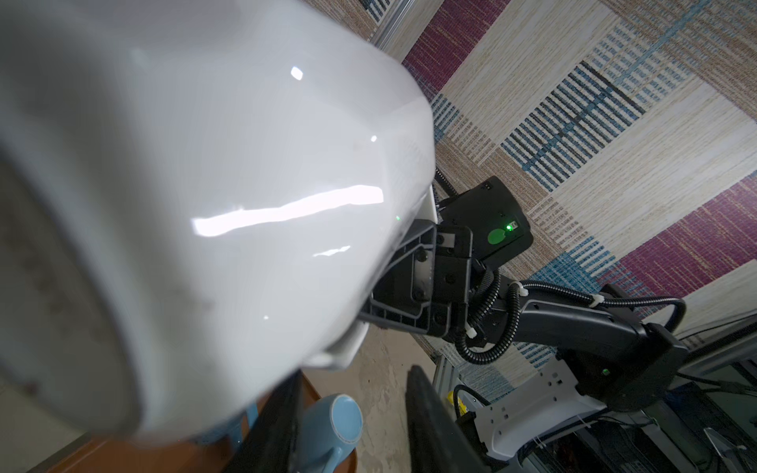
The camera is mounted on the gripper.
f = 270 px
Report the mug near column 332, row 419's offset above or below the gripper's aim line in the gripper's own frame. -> down 27.5 centimeters
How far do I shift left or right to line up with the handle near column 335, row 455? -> left 3.3 centimeters
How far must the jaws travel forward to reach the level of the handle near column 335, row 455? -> 11.7 centimeters
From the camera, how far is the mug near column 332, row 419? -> 34.5 centimeters
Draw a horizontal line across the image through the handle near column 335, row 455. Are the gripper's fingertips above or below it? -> above
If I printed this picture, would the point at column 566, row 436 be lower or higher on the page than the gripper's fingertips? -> lower
